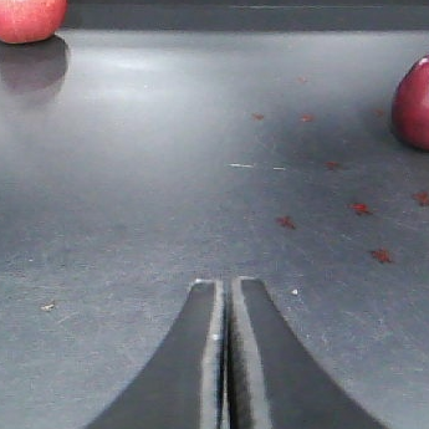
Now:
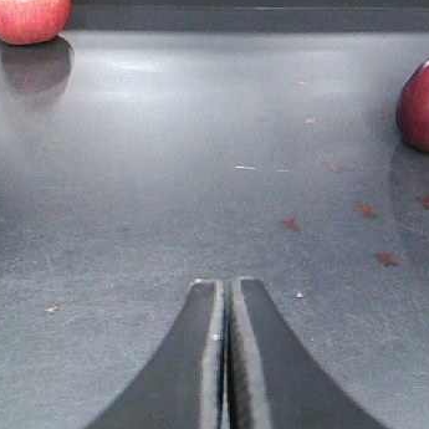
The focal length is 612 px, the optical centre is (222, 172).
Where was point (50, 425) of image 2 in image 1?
[46, 422]
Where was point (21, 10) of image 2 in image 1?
[17, 9]
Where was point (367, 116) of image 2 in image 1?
[363, 114]
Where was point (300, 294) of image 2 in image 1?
[295, 291]
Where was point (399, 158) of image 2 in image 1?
[395, 156]
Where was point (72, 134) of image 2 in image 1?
[69, 133]
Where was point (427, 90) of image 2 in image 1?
[422, 87]
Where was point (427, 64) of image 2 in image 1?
[422, 61]
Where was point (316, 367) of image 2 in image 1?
on the gripper
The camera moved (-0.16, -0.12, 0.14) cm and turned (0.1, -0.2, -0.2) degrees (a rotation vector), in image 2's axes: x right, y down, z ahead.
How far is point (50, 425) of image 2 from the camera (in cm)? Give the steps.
Same point in image 1: (46, 422)
Lens distortion: small
With the camera's turn undone = (46, 422) rotated by (-0.1, 0.2, 0.2) degrees = (47, 422)
Shift in x = 47 - 50 = -3 px, too small to triangulate
Estimated depth ≈ 33.8 cm
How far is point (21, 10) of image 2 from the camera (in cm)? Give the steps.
Same point in image 1: (17, 9)
Lens distortion: small
With the camera's turn undone = (17, 9) rotated by (-0.1, 0.2, 0.2) degrees = (20, 10)
Shift in x = 20 - 21 = -1 px, too small to triangulate
Estimated depth ≈ 67.3 cm
